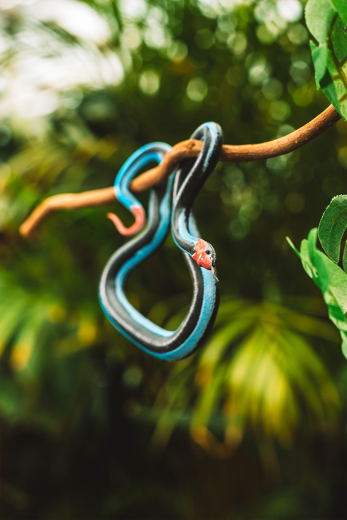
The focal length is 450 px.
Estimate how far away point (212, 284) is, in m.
0.252
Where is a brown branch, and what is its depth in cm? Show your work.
Position in the image: (175, 159)
Edge pixels: (22, 224), (339, 117)
Apparent size = sqrt((339 - 22)^2 + (224 - 117)^2) = 335 px
True size ≈ 24.0 cm
Depth = focal length * true size / apparent size = 450 * 24.0 / 335 = 32.2 cm
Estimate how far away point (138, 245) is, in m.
0.350
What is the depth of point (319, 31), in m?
0.193
